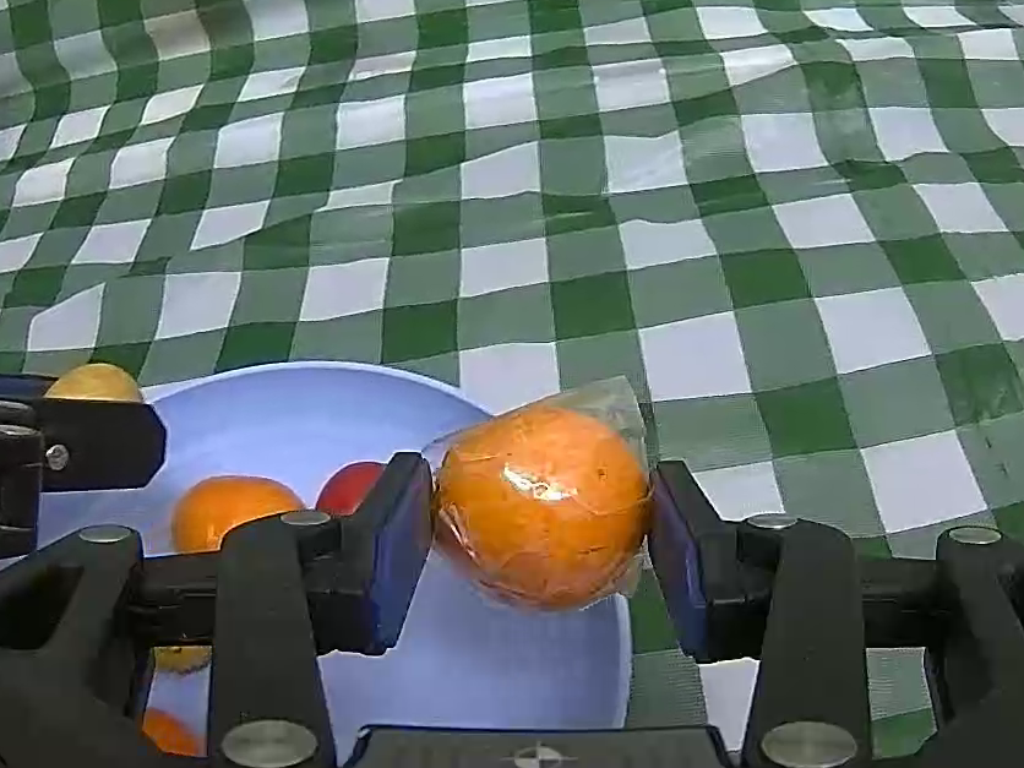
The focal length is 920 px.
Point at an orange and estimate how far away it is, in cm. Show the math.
Location: (538, 501)
Edge pixels: (452, 447), (630, 558)
Apparent size = √((630 − 452)² + (558 − 447)²) = 210 px
True size ≈ 3.3 cm
Distance from the camera = focal length × true size ÷ apparent size = 920 × 3.3 ÷ 210 = 14.5 cm
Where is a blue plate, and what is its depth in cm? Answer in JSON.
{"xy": [477, 662], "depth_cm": 22.1}
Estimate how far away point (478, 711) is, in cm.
21.0
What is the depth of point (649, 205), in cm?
36.2
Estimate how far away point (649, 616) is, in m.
0.232
